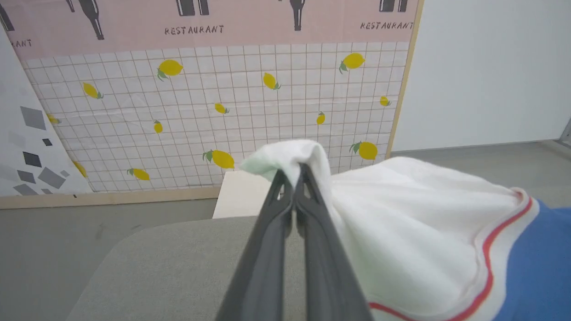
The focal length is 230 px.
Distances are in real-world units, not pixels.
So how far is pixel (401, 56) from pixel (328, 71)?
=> 232mm
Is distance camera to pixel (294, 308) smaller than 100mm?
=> no
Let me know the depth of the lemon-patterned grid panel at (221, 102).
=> 727mm
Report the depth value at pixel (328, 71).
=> 699mm
